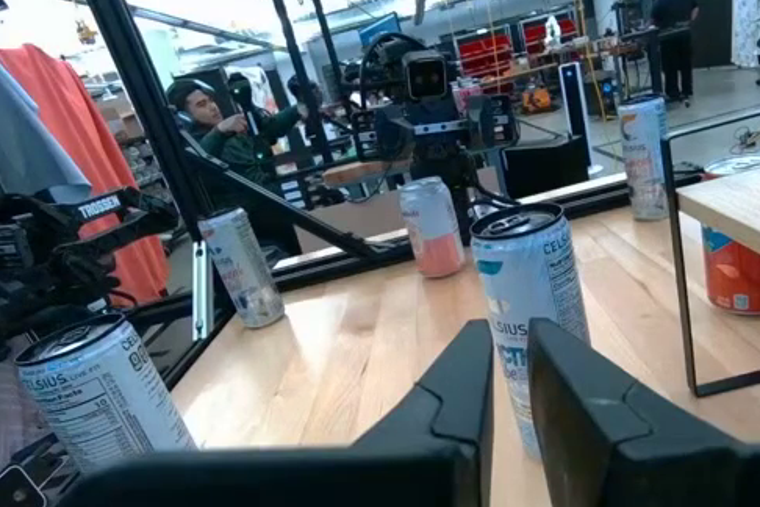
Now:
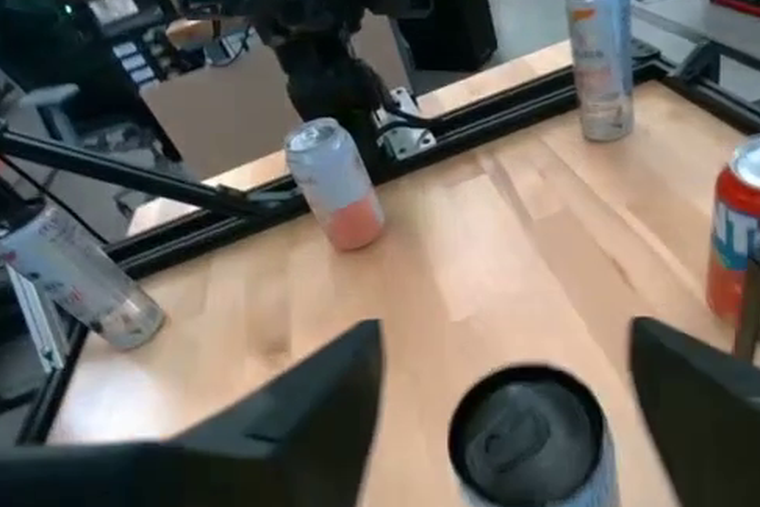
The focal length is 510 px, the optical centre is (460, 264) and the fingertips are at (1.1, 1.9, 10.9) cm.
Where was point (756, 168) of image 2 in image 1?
[723, 168]
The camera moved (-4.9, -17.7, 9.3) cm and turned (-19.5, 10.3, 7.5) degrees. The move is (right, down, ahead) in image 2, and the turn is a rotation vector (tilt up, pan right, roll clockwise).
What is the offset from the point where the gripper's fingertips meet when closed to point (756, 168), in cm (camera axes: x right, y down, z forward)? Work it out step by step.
In image 1: (723, 168)
Lens distortion: small
With the camera's turn undone = (723, 168) rotated by (19.5, -10.3, -7.5) degrees = (616, -48)
Shift in y = -48 - 168 = -216 px
Pixels from centre = -48 - 264 = -312 px
Depth = (focal length * move down - pixels from centre * move ahead) / shift = (510 * (-17.7) - (-312) * 9.3) / (-216) = (-9027 - (-2901.6)) / (-216) = -6125.4 / (-216) = 28.4 cm
Right of the camera = (x - centre x) * depth / focal length = (756 - 460) * 28.4 / 510 = 16.5 cm
Down from the camera = (y - centre y) * depth / focal length = (168 - 264) * 28.4 / 510 = -5.3 cm
Offset = (right, down, depth) - fingertips = (16.5, -5.3, 28.4) - (1.1, 1.9, 10.9) = (15.4, -7.2, 17.5) cm
Between the fingers? no
